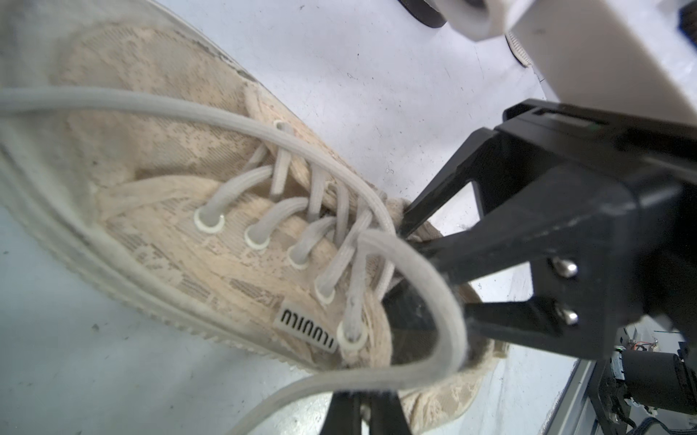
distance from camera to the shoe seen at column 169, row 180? Roughly 0.076 metres from the viewpoint.
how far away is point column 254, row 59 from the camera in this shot Depth: 0.157 metres.
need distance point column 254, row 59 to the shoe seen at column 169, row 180 They're about 0.117 metres apart.
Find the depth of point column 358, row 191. The depth is 0.096 metres.
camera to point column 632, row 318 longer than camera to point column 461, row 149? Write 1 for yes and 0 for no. 0
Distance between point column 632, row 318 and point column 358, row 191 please Roughly 0.099 metres in a straight line.
